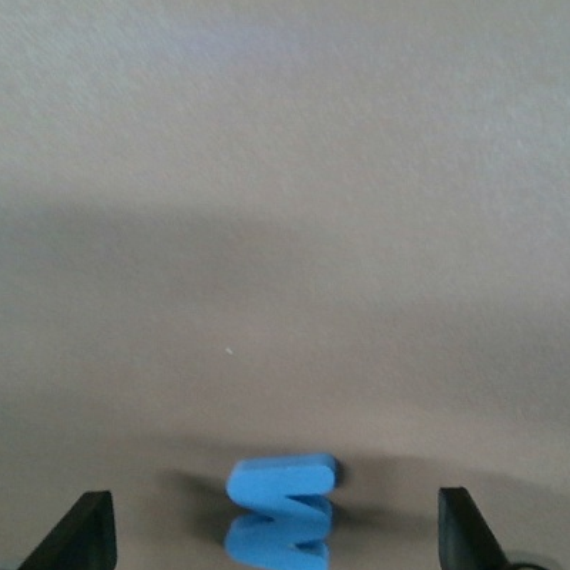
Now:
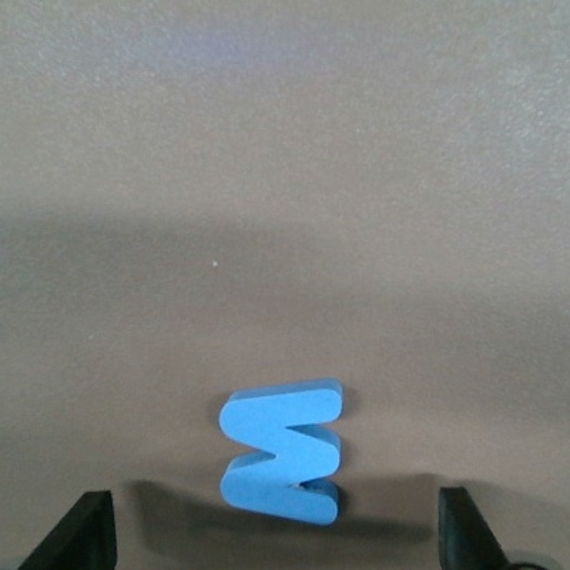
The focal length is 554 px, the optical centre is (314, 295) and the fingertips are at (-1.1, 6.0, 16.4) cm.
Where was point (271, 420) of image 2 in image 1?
[273, 489]
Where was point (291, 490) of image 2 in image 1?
[286, 548]
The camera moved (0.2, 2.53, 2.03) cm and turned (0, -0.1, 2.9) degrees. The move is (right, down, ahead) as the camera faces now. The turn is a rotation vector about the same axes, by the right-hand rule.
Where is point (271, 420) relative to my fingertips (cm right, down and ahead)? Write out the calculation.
In image 1: (273, 489)
Lens distortion: small
Without the rotation = (273, 489) rotated by (0, 0.1, -2.9) degrees = (284, 491)
Shift in y = 491 − 420 = 71 px
Pixels from centre = 491 − 295 = 196 px
Depth = (focal length × move down − pixels from centre × move ahead) / shift = (554 × 2.53 − 196 × 2.03) / 71 = (1401.62 − 397.88) / 71 = 1003.74 / 71 = 14.1 cm
Right of the camera = (x − centre x) × depth / focal length = (271 − 314) × 14.1 / 554 = -1.1 cm
Down from the camera = (y − centre y) × depth / focal length = (420 − 295) × 14.1 / 554 = 3.2 cm
From the fingertips = (right, down, depth) − fingertips = (-1.1, 3.2, 14.1) − (-1.1, 6.0, 16.4) = (0.0, -2.8, -2.3) cm
Would the fingertips close on that exact spot? no
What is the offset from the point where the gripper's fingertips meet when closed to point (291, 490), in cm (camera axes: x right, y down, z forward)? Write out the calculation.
In image 1: (286, 548)
Lens distortion: small
Without the rotation = (286, 548) rotated by (0, 0.1, -2.9) degrees = (300, 549)
Shift in y = 549 − 490 = 59 px
Pixels from centre = 549 − 295 = 254 px
Depth = (focal length × move down − pixels from centre × move ahead) / shift = (554 × 2.53 − 254 × 2.03) / 59 = (1401.62 − 515.62) / 59 = 886 / 59 = 15.0 cm
Right of the camera = (x − centre x) × depth / focal length = (291 − 314) × 15.0 / 554 = -0.6 cm
Down from the camera = (y − centre y) × depth / focal length = (490 − 295) × 15.0 / 554 = 5.3 cm
From the fingertips = (right, down, depth) − fingertips = (-0.6, 5.3, 15.0) − (-1.1, 6.0, 16.4) = (0.5, -0.7, -1.4) cm
Would the fingertips close on that exact spot? yes
